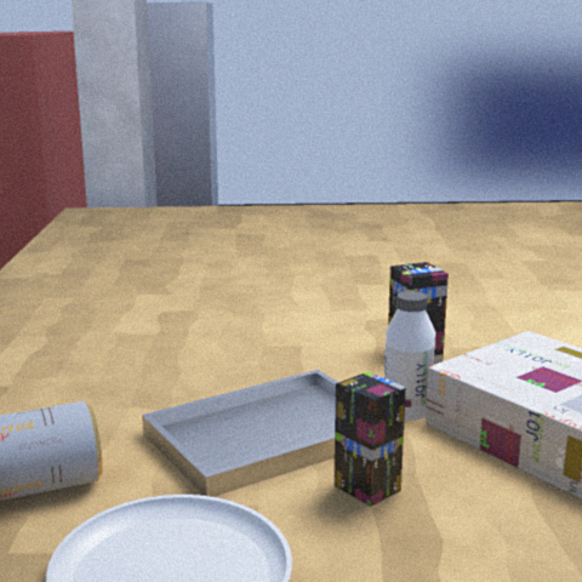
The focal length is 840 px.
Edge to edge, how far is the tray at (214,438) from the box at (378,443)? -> 3.6cm.
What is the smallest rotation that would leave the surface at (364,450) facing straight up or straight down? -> 90°.
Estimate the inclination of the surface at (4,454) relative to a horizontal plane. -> 58°.
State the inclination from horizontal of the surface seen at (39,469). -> 89°.
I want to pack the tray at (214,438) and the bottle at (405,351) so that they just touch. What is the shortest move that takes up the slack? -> 2.3cm.
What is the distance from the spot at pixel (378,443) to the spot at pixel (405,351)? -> 16.9cm.
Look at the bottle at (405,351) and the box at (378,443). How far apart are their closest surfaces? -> 11.8cm.
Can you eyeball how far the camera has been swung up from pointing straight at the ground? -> 72°.
